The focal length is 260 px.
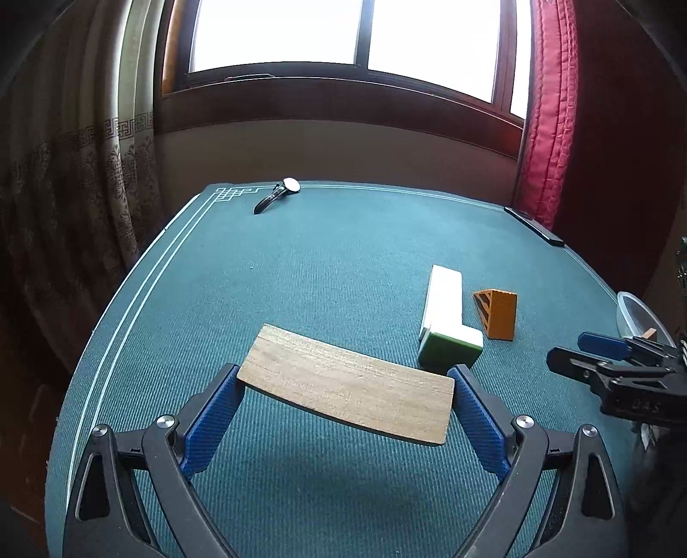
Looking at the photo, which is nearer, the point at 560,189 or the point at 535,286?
the point at 535,286

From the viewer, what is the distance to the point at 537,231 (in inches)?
17.46

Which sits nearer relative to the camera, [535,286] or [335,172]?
[535,286]

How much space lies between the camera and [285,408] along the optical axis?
0.141 metres

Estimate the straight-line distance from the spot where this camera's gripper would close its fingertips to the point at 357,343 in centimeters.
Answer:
5.6

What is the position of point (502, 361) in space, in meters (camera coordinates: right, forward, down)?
(0.127, 0.179, 0.057)

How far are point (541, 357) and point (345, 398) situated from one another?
20.0cm

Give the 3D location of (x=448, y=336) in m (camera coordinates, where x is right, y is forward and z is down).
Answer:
(0.067, 0.158, 0.029)

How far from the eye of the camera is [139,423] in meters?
0.111

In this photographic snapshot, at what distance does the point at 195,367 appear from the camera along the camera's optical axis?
15.2cm

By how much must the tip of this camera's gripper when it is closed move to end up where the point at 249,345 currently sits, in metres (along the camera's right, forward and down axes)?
(-0.066, 0.043, 0.003)

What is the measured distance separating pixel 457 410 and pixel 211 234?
0.314 metres

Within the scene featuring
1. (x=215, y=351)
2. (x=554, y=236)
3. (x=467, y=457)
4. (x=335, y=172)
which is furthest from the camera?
(x=335, y=172)

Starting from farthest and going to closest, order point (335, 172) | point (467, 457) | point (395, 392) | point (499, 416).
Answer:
point (335, 172) > point (467, 457) > point (395, 392) > point (499, 416)

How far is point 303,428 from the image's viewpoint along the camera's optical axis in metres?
0.133

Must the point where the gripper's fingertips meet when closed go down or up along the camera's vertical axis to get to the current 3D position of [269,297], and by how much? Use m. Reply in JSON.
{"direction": "up", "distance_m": 0.030}

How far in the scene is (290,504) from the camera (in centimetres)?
9.7

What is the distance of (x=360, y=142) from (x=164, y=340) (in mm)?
615

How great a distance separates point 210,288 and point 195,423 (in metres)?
0.171

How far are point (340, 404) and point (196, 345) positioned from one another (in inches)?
5.06

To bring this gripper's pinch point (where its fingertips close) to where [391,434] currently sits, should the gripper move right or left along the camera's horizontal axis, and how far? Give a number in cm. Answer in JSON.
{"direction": "right", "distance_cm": 1.8}

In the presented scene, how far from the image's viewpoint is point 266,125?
0.535 m

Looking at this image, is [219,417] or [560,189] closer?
[219,417]

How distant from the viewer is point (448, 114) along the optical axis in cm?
55.2

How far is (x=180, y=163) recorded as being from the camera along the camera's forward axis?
0.543 m

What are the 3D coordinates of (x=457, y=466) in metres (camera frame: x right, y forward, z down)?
(0.065, 0.117, 0.101)

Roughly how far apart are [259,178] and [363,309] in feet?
1.802
